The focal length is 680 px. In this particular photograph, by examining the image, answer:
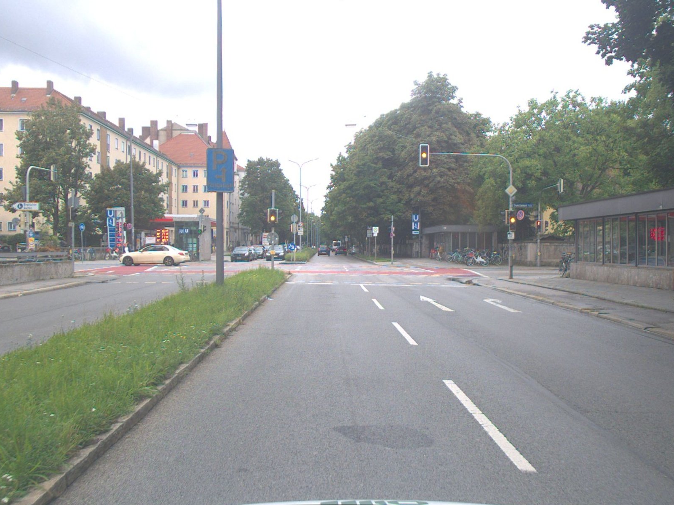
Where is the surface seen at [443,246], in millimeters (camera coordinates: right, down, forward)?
(9644, -476, 61483)

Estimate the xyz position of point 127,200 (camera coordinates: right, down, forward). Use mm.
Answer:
(-22515, -5322, 73126)

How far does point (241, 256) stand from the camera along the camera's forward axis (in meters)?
64.3

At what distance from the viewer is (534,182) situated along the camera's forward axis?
48584mm

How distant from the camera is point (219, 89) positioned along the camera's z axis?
1660cm

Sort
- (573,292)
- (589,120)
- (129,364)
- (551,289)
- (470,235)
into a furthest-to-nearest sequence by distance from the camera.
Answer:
(470,235)
(589,120)
(551,289)
(573,292)
(129,364)

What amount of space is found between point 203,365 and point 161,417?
2.59 meters

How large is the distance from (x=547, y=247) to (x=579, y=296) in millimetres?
32000

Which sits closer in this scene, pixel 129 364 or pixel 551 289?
pixel 129 364

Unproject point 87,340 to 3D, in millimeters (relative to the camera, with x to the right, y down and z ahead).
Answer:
(-2800, 941, 7644)

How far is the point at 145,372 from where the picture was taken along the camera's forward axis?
667 cm

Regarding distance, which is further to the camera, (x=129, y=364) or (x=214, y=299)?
(x=214, y=299)

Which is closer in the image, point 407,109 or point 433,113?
point 433,113

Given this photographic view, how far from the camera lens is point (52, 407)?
190 inches

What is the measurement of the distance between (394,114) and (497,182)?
2874 cm

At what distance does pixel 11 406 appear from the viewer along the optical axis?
4.68 m

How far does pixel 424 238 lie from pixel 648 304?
54684 mm

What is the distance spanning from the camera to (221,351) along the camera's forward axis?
9.59 meters

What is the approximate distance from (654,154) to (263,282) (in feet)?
49.8

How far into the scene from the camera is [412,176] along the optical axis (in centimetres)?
7344

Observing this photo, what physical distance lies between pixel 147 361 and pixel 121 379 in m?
1.01

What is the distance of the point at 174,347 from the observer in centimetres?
807

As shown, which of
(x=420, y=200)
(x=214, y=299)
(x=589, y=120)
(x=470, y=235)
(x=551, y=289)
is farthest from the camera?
(x=420, y=200)
